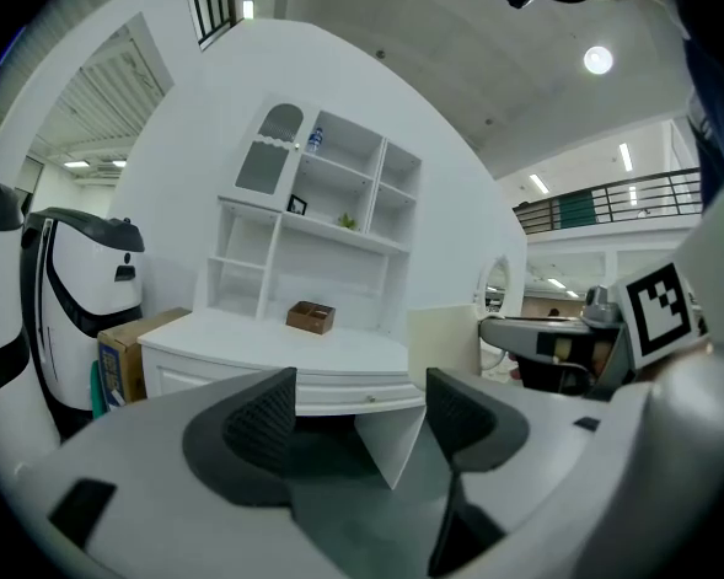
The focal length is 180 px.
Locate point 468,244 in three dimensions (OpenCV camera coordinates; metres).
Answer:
(0.936, -0.393, 1.463)

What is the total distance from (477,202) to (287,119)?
169.2 cm

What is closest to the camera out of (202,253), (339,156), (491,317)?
(491,317)

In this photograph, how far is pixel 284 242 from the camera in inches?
39.31

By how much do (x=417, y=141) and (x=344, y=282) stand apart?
1274 millimetres

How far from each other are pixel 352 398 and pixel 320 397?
0.103 metres

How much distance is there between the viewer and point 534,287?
4.242 meters

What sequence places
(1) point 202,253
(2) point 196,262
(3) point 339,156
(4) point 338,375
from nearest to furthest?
(4) point 338,375, (1) point 202,253, (2) point 196,262, (3) point 339,156

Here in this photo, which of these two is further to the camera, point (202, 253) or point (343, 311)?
point (343, 311)

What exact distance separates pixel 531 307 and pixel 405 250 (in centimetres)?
584.2

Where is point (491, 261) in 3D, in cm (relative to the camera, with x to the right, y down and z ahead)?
(124.7, -26.5, 157.0)

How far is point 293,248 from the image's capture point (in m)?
1.018

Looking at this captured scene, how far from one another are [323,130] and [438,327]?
1226 mm

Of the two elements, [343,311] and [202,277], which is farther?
[343,311]

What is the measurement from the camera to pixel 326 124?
0.822 m

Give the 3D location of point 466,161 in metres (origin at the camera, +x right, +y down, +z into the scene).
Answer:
(1.025, -1.245, 1.445)

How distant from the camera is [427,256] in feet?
4.216

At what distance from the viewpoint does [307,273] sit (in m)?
1.060

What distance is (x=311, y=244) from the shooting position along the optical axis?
3.456 feet

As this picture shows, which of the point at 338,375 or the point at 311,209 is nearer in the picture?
the point at 338,375

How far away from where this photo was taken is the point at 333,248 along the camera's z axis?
1.102m

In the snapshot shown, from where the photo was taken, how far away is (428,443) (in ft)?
3.842

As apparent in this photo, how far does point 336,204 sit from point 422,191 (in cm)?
52.8
